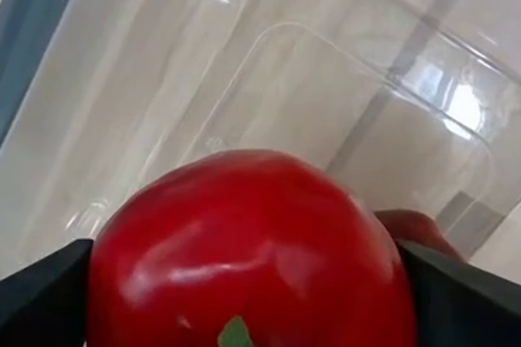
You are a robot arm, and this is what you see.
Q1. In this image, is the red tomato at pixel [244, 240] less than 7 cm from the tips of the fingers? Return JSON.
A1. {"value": true}

